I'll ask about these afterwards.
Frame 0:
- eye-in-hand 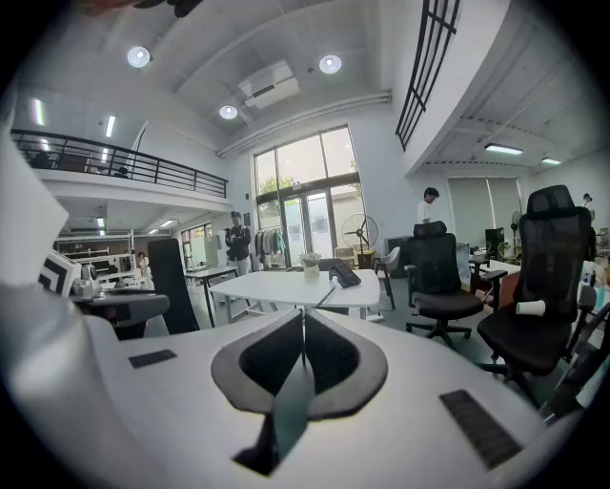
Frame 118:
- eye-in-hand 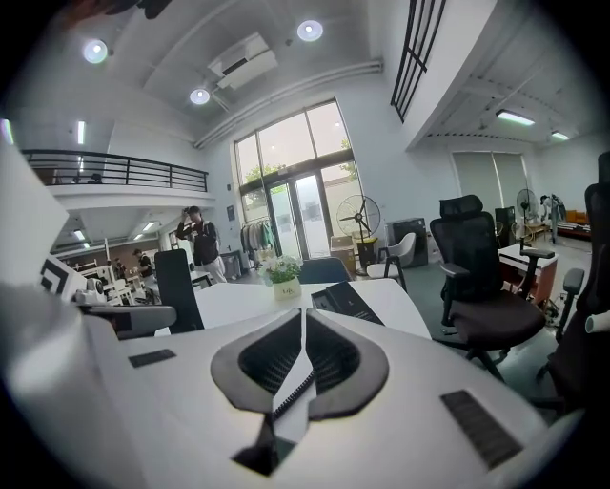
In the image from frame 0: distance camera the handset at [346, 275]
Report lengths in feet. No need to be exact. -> About 3 ft.
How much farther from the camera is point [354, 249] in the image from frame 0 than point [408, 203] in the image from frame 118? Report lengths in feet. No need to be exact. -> 3 ft.
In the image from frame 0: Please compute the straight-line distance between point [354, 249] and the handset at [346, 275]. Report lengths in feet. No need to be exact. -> About 9 ft.
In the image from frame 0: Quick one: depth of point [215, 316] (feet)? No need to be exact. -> About 7 ft.
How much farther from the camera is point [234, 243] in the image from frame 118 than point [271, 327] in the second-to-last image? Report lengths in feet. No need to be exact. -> 14 ft.
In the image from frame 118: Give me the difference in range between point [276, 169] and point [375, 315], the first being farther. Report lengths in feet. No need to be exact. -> About 12 ft.
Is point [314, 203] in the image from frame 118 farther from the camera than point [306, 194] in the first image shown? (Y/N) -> N.
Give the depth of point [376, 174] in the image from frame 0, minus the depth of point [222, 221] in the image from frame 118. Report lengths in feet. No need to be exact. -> -3 ft.
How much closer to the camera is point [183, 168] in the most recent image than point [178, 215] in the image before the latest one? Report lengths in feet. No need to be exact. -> 3 ft.
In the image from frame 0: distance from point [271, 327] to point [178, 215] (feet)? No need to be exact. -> About 22 ft.
